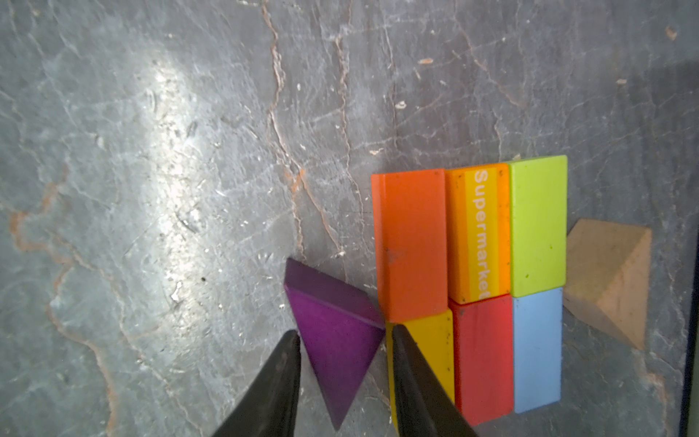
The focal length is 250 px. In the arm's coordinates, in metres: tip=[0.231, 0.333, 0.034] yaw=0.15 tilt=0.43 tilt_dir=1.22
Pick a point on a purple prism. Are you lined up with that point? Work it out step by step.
Purple prism: pixel (332, 340)
Spot straight below the gripper: (345, 351)
Gap right in the image ≈ -0.006 m
Gap up in the image ≈ 0.009 m
Image right, in the arm's axes = (cos(yaw), sin(yaw)) = (cos(0.15), sin(0.15)) = (0.989, 0.149)
Image up, in the arm's axes = (-sin(yaw), cos(yaw)) = (-0.149, 0.989)
Move = gap right × image right + gap up × image up = -0.006 × (0.989, 0.149) + 0.009 × (-0.149, 0.989) = (-0.007, 0.008) m
Target = tip + move = (0.231, 0.333) + (-0.007, 0.008) = (0.224, 0.341) m
Length of the move = √((-0.007)² + 0.008²) = 0.011 m
Lined up (within 0.02 m)? 0.011 < 0.02, so yes
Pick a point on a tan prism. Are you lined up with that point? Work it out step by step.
Tan prism: pixel (605, 280)
Spot straight below the gripper: (345, 351)
Gap right in the image ≈ 0.118 m
Gap up in the image ≈ 0.021 m
Image right, in the arm's axes = (cos(yaw), sin(yaw)) = (cos(0.15), sin(0.15)) = (0.989, 0.149)
Image up, in the arm's axes = (-sin(yaw), cos(yaw)) = (-0.149, 0.989)
Move = gap right × image right + gap up × image up = 0.118 × (0.989, 0.149) + 0.021 × (-0.149, 0.989) = (0.114, 0.038) m
Target = tip + move = (0.231, 0.333) + (0.114, 0.038) = (0.345, 0.371) m
Length of the move = √(0.114² + 0.038²) = 0.120 m
Lined up (within 0.02 m)? 0.120 ≥ 0.02, so no
